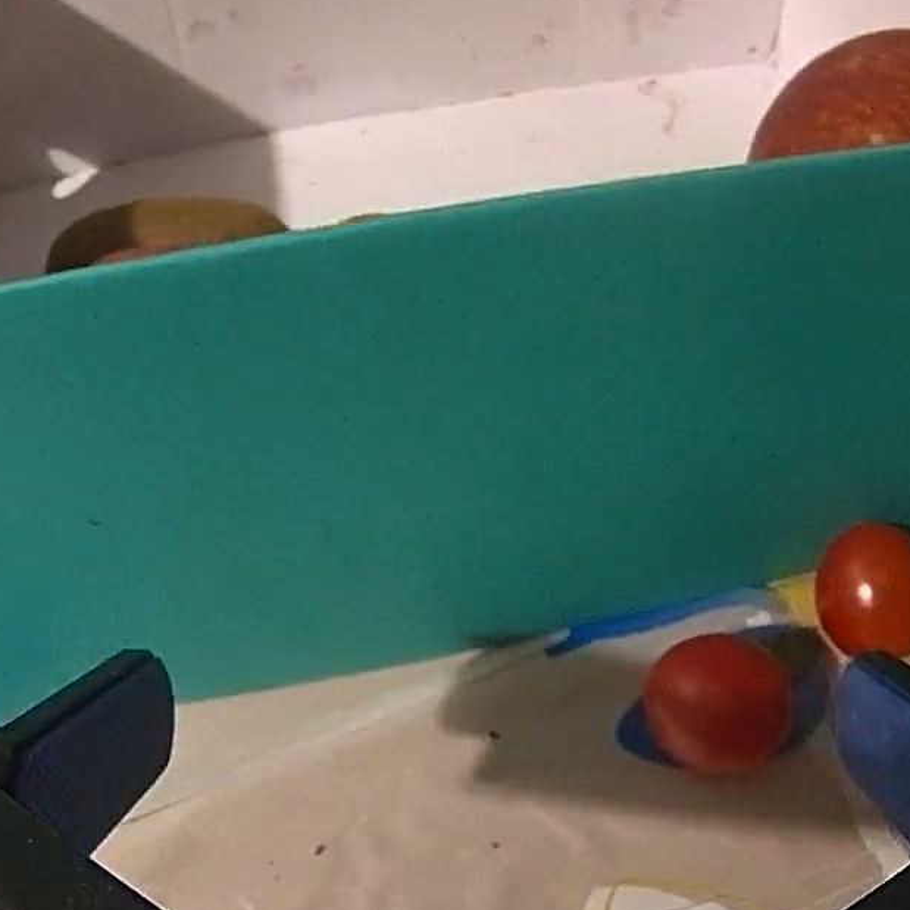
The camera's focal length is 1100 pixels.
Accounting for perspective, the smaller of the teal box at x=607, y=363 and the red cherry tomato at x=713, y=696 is the red cherry tomato.
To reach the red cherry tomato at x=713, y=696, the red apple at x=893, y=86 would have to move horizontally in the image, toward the left.
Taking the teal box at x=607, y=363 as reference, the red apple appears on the right side in the photo.
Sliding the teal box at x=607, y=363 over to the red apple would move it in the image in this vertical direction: up.
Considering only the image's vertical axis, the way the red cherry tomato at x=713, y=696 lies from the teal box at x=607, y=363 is down.
